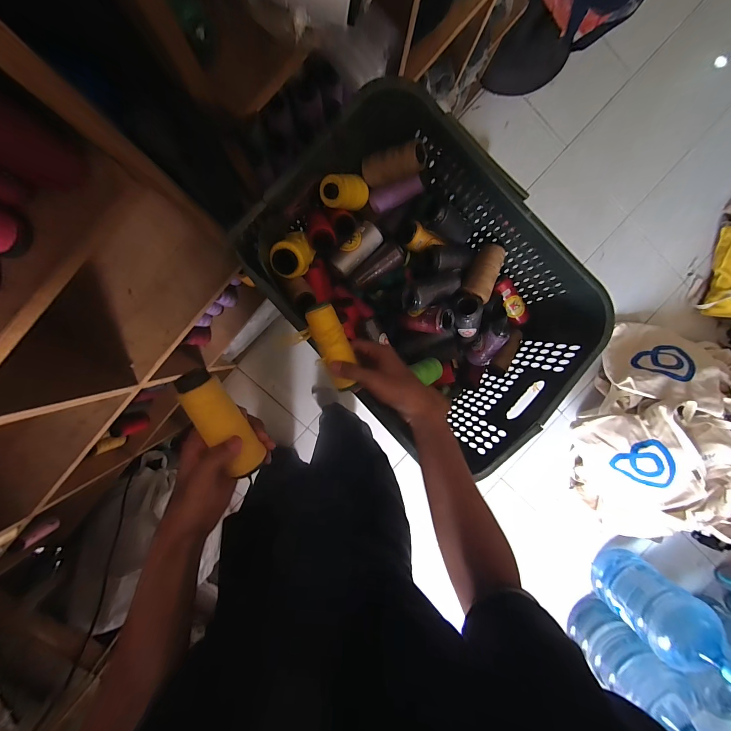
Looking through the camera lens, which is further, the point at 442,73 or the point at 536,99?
the point at 536,99

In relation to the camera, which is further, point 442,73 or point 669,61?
point 669,61

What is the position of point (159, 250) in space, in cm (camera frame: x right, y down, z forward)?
(-39.4, -22.1, 59.7)

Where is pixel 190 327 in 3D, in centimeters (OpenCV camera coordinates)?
(-34.5, -7.6, 61.3)

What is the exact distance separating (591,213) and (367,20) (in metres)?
1.238

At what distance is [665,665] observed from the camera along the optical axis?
110.9cm

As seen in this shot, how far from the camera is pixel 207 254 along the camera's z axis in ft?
1.876

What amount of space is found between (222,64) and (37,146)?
0.600 feet

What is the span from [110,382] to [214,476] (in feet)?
1.648

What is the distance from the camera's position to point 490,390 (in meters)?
0.650

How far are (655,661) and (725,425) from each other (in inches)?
35.77

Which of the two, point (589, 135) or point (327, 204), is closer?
point (327, 204)

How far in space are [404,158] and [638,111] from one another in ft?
4.399

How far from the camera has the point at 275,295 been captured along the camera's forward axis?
0.469 meters

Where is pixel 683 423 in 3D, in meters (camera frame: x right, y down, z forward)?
(1.108, 0.201, 1.084)

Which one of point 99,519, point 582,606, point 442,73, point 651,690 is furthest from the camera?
point 582,606

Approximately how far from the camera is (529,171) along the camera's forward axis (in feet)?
4.180

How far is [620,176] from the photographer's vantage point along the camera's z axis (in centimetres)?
120.5

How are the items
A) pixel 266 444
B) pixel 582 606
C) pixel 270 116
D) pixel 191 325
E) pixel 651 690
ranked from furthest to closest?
pixel 582 606 → pixel 651 690 → pixel 191 325 → pixel 270 116 → pixel 266 444

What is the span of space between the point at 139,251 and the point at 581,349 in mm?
821

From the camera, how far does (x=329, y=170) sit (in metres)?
0.512

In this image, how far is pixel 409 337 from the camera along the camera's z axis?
2.024 feet

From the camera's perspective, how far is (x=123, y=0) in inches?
8.93
